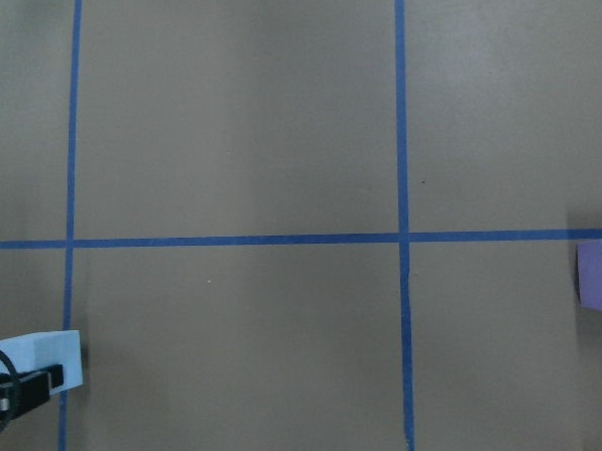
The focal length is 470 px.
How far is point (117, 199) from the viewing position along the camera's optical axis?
0.555m

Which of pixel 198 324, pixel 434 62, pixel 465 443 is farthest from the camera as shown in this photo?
pixel 198 324

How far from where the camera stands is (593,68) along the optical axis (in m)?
0.450

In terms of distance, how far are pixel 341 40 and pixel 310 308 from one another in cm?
29.4

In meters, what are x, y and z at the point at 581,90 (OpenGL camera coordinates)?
(0.275, 0.133, -0.451)

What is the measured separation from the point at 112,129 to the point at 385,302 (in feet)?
1.250

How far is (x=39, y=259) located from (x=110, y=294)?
10.7 centimetres

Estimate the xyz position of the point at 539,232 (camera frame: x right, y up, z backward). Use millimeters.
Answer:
(231, -6, -447)

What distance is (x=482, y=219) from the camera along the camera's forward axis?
46.0cm

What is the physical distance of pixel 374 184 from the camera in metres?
0.488

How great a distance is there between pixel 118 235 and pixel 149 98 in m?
0.167

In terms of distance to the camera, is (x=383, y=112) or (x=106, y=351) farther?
(x=106, y=351)

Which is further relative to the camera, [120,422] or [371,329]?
[120,422]

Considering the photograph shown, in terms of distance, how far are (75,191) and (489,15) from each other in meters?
0.510

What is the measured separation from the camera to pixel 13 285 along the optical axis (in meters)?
0.576

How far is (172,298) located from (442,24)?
417 mm

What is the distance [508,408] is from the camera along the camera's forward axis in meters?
0.439

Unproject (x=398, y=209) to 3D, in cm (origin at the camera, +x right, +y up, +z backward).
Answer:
(10.1, 1.6, -48.0)

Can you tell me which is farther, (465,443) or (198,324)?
(198,324)

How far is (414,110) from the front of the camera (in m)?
0.486

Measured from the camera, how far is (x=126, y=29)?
57.4cm

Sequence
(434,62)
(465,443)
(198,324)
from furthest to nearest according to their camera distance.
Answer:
(198,324), (434,62), (465,443)

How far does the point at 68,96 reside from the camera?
0.584 meters
